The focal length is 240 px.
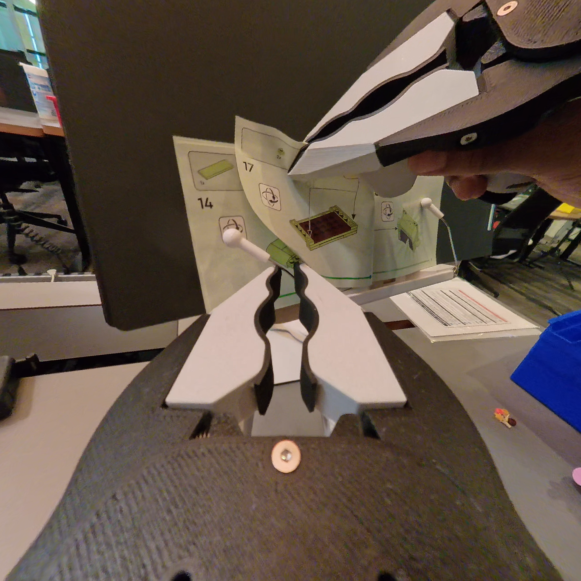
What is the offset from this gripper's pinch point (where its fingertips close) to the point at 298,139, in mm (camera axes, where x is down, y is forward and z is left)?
(-91, 19, -6)

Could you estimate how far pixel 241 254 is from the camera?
0.465 ft

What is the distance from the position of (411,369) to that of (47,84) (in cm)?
195.7

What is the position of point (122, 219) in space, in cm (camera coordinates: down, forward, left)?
(-3.4, 11.5, 7.9)

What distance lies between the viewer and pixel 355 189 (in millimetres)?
182

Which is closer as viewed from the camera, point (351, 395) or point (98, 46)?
point (351, 395)

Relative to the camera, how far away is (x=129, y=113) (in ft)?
0.367

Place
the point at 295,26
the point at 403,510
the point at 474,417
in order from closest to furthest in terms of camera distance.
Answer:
the point at 403,510
the point at 295,26
the point at 474,417

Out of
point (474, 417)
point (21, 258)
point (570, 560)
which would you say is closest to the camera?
point (570, 560)

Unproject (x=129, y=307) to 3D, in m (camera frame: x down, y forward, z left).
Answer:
(0.008, 0.121, 0.080)

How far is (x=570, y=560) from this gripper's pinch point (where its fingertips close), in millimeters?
318

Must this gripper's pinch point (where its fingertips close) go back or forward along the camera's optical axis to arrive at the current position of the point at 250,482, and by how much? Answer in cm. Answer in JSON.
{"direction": "back", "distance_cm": 10.6}

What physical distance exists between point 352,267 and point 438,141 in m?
0.094

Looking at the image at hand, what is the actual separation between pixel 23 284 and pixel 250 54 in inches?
16.84

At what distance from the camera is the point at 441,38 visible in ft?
0.368

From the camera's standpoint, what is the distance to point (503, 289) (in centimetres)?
235.5

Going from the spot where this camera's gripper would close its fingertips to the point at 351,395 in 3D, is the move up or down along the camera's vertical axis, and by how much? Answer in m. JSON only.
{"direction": "down", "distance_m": 0.043}

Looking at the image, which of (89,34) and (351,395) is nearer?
(351,395)

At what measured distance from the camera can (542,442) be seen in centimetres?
27.6

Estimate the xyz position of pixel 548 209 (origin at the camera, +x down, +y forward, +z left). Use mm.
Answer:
(-563, 1700, -1797)

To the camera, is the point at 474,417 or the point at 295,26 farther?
the point at 474,417

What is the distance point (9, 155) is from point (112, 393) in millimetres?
1607

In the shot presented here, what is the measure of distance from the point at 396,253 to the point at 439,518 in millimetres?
212

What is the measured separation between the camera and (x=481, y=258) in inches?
91.43

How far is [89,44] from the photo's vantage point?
0.338 feet

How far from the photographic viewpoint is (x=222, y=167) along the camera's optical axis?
13.4 centimetres

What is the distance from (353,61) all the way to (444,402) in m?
0.221
